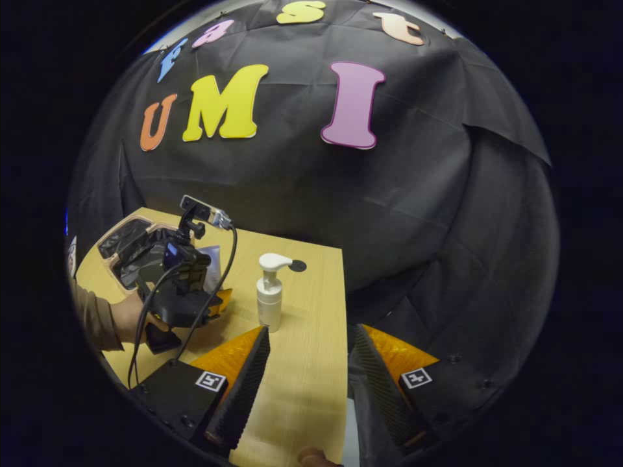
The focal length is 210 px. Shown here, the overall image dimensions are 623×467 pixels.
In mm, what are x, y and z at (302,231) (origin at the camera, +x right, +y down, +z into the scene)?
(-31, -9, 768)

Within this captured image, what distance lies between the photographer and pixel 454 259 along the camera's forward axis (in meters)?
0.658

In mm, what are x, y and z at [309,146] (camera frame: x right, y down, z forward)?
(-6, -314, 623)

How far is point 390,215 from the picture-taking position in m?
0.707

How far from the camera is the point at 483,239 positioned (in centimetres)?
53.6

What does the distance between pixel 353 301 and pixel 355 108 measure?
0.873m

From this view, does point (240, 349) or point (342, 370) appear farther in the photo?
point (342, 370)

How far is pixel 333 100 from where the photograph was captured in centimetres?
54.7

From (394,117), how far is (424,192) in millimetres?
305

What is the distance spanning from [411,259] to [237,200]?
711 millimetres

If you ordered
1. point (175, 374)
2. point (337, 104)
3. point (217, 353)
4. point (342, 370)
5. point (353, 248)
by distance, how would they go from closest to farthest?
point (175, 374)
point (217, 353)
point (342, 370)
point (337, 104)
point (353, 248)

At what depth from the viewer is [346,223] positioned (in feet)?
2.418

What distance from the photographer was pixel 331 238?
2.525 feet

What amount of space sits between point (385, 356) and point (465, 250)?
729 millimetres

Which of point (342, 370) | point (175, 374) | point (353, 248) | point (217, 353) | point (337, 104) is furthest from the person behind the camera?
point (353, 248)

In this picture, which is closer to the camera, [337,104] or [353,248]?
[337,104]

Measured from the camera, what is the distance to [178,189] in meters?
0.722

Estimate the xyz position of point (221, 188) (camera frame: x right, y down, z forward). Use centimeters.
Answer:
(-32.3, -19.3, 71.5)

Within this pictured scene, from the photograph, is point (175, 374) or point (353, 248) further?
point (353, 248)

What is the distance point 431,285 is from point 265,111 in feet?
3.105

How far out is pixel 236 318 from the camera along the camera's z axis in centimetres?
42.5

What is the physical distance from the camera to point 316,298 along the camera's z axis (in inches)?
20.95

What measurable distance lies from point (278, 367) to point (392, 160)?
2.345 feet
